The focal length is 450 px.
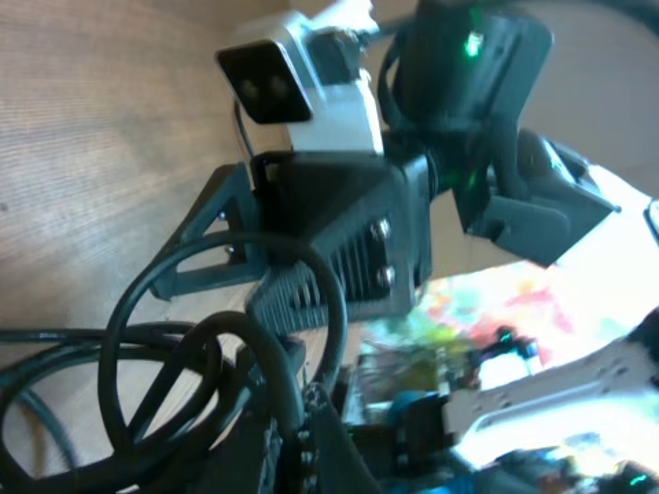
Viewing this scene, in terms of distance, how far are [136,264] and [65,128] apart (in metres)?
0.095

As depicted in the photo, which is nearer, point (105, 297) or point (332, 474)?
point (332, 474)

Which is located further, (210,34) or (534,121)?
(534,121)

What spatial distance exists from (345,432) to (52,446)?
203 mm

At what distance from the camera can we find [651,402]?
0.395 metres

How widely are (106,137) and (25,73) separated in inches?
2.41

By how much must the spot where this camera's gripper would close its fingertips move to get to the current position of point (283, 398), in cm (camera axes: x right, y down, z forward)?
(0.0, -0.6, -1.4)

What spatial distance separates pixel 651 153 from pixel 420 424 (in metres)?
0.662

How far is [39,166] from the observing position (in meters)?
0.230

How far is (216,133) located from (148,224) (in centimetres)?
16.7

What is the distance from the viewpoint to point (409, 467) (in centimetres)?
48.6

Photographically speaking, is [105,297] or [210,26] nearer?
[105,297]

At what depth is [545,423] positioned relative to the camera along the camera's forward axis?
1.424 feet

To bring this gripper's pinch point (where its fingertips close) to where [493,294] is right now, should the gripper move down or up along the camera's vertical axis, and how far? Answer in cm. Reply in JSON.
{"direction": "down", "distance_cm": 20.7}

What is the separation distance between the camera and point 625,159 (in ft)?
2.708

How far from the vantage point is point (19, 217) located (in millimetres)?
213

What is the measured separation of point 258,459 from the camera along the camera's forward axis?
0.061 m

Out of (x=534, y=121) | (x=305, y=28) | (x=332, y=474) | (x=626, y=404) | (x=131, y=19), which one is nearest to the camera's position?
(x=332, y=474)

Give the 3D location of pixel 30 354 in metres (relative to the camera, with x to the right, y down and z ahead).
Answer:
(-0.145, 0.052, 0.203)

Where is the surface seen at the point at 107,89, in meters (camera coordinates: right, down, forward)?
(-0.155, -0.110, 0.298)

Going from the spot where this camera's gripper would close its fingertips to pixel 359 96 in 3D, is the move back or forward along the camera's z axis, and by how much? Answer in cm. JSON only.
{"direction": "forward", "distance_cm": 8.9}

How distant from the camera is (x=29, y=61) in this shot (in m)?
0.238

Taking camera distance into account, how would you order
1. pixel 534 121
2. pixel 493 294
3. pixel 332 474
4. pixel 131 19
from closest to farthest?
pixel 332 474
pixel 131 19
pixel 534 121
pixel 493 294

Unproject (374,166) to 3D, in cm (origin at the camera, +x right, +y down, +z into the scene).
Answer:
(1.7, -3.1, 17.2)

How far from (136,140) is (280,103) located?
0.175 metres

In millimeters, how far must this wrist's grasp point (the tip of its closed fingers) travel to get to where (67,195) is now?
217

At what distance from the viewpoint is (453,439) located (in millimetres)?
467
